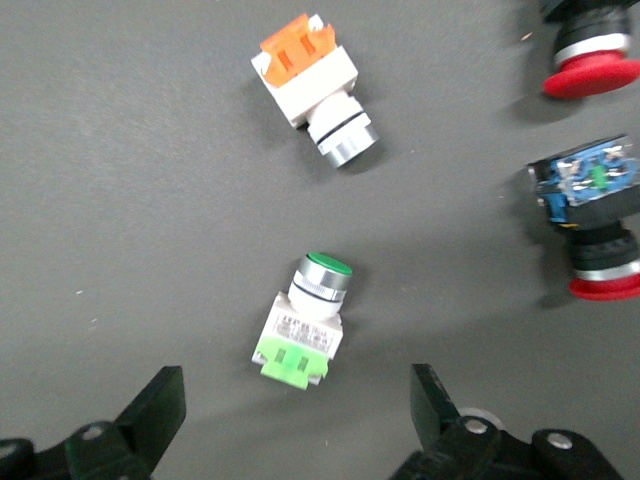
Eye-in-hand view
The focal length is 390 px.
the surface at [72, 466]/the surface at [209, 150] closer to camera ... The surface at [72, 466]
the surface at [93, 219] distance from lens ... 20.2 cm
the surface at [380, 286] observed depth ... 21.2 cm
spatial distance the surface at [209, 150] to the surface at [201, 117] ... 1.7 cm
